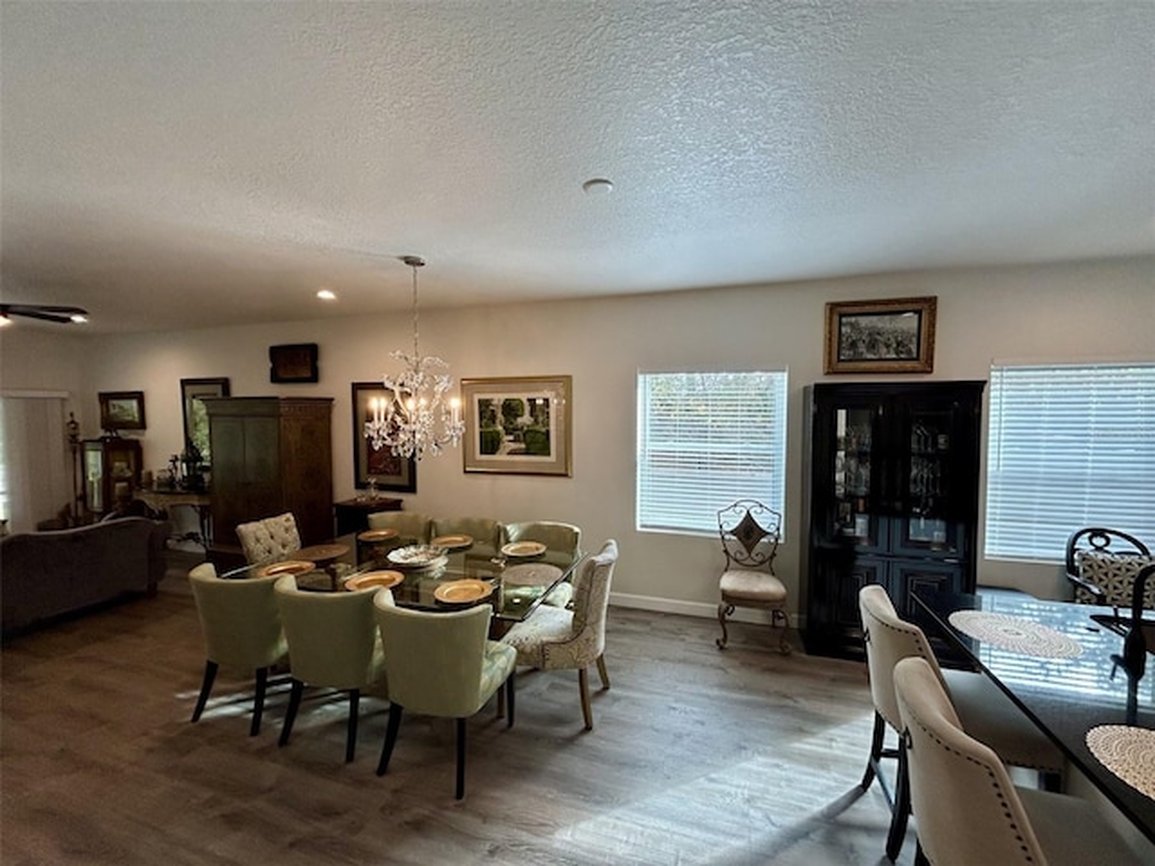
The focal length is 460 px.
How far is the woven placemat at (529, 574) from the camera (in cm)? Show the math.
Edges: (502, 573), (561, 575)
Actual span ≈ 36.9 cm
Span in the image = √((561 − 502)² + (575 − 573)²) = 59 px
Distance from the camera = focal length × actual span ÷ span in the image = 460 × 36.9 ÷ 59 = 287.7 cm
